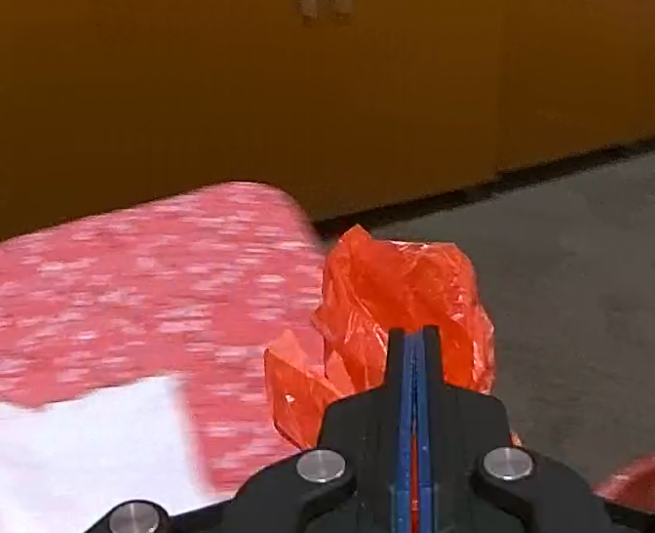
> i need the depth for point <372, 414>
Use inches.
3.8 in.
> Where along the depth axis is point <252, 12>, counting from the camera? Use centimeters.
92.3 cm.
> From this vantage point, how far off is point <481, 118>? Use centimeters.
118.0 cm.
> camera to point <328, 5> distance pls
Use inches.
37.5 in.
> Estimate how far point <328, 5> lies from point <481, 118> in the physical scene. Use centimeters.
41.6 cm.
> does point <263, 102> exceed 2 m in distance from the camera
No.
